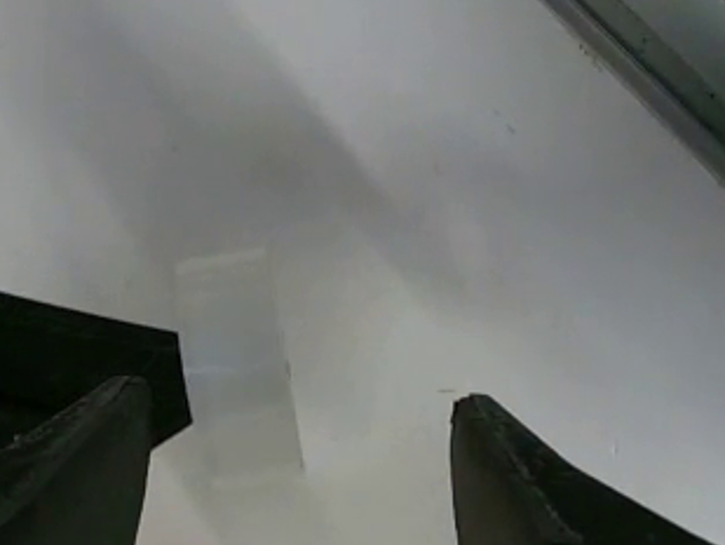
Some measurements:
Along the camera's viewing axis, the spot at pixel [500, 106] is 29.3 centimeters out.
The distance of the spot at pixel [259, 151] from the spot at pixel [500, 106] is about 9.6 centimeters.
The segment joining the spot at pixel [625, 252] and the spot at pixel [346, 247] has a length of 9.8 centimeters.
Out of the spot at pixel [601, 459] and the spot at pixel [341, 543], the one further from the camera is the spot at pixel [341, 543].
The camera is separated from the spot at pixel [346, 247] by 32.7 centimeters.
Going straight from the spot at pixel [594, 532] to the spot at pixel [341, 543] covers 26.4 centimeters.
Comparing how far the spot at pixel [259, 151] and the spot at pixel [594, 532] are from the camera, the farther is the spot at pixel [259, 151].
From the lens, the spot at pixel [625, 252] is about 27.6 centimeters away.
